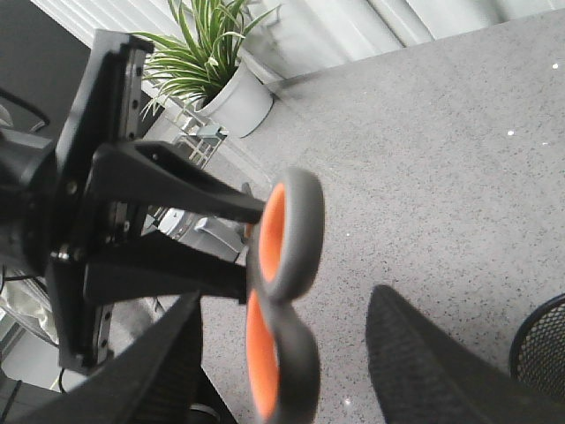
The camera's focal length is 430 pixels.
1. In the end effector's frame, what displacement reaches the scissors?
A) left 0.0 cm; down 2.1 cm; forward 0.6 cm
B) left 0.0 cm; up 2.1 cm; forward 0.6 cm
B
